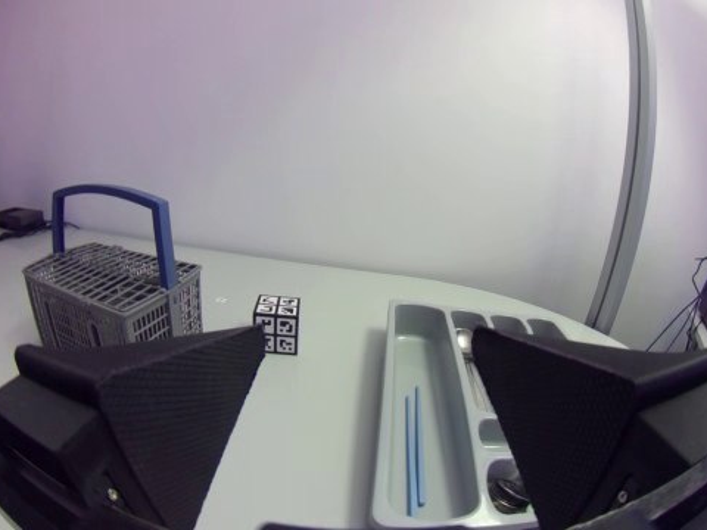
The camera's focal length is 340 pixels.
the depth at the spot at column 311, row 233? No need to be exact. Write numbers in words.

eight hundred eight millimetres

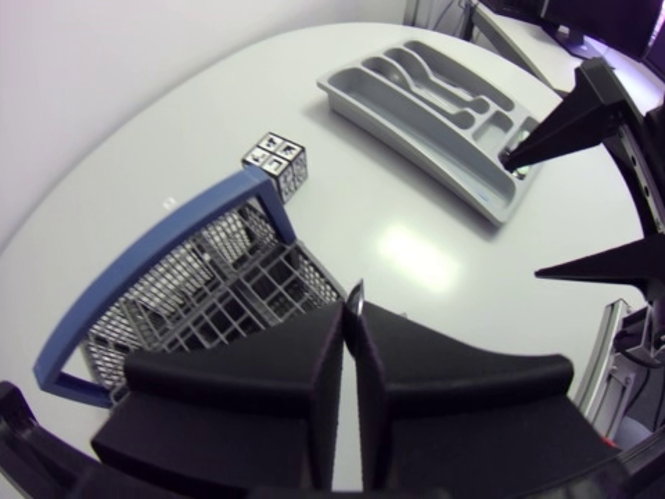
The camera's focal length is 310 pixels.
the depth at the spot at column 178, row 178? No need to be exact. Write numbers in words.

four hundred thirty-three millimetres

